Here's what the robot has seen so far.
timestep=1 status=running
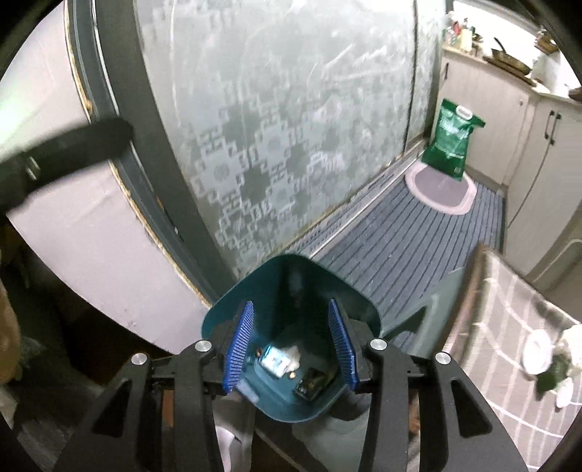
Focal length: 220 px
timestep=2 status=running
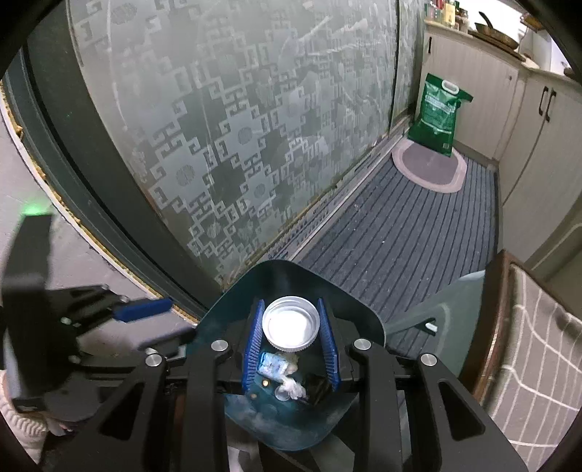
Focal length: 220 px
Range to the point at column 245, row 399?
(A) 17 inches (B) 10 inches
A
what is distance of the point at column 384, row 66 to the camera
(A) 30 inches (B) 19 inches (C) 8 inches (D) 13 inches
B
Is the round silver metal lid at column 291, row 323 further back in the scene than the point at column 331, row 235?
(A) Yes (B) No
B
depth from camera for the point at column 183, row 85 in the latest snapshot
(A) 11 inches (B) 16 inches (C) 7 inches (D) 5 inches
C
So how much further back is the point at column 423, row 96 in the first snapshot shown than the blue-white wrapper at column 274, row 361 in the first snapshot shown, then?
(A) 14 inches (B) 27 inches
A
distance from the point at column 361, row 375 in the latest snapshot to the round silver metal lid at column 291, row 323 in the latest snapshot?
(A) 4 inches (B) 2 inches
B
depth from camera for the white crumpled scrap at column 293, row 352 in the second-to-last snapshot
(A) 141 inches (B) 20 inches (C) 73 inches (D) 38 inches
B
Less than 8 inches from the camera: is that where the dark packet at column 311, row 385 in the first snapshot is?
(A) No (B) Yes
A
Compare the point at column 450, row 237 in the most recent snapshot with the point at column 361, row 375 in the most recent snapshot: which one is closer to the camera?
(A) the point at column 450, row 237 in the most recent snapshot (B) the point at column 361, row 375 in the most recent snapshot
B
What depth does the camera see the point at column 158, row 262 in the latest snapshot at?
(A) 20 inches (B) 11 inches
B
